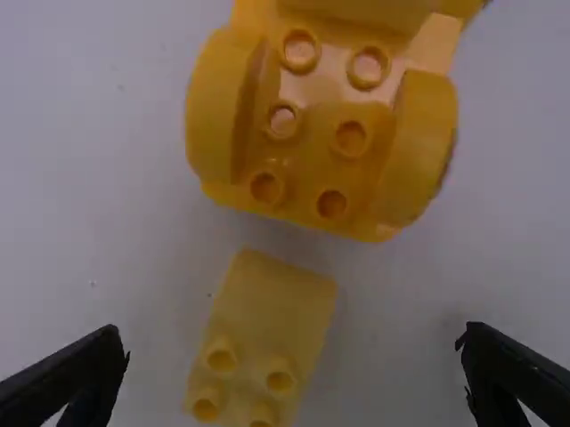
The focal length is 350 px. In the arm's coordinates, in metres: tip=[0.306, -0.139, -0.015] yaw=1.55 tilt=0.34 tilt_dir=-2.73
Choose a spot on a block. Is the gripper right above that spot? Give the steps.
Block: pixel (273, 307)
Spot straight below the gripper: (296, 337)
Error right in the picture: about -0.007 m
Error up in the picture: about 0.008 m
Picture right, in the arm's axes = (cos(yaw), sin(yaw)) = (cos(1.55), sin(1.55)) = (0.021, 1.000)
Picture up, in the arm's axes = (-sin(yaw), cos(yaw)) = (-1.000, 0.021)
Move = error right * picture right + error up * picture up = -0.007 * (0.021, 1.000) + 0.008 * (-1.000, 0.021) = (-0.008, -0.007) m
Goal = tip + move = (0.306, -0.139) + (-0.008, -0.007) = (0.298, -0.146) m
Length of the move = sqrt((-0.008)^2 + (-0.007)^2) = 0.011 m
Lined up (within 0.02 m)? 0.011 < 0.02, so yes
